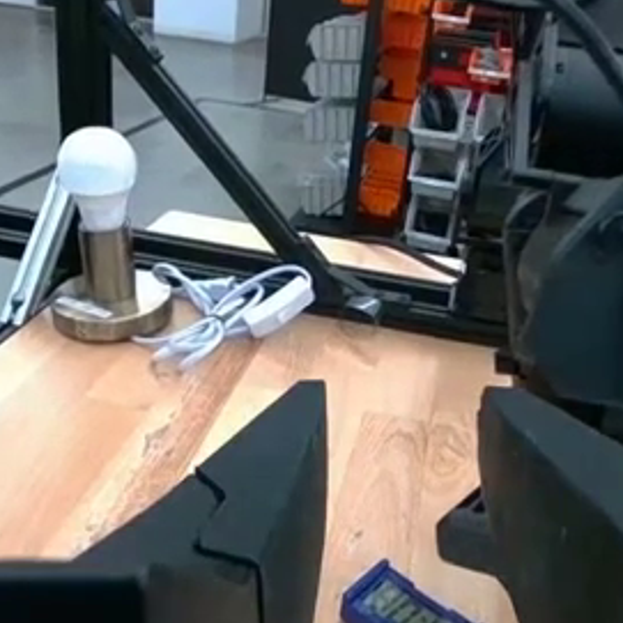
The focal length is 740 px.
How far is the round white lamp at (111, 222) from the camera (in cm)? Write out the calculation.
Actual size ≈ 16.0 cm
Edges: (111, 129), (111, 341)
Size in the image = 341 − 129 = 212 px
Distance = focal length × actual size / size in the image = 740 × 16.0 / 212 = 55.8 cm
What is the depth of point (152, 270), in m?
0.649
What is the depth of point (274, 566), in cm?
6.4
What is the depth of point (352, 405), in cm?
53.1
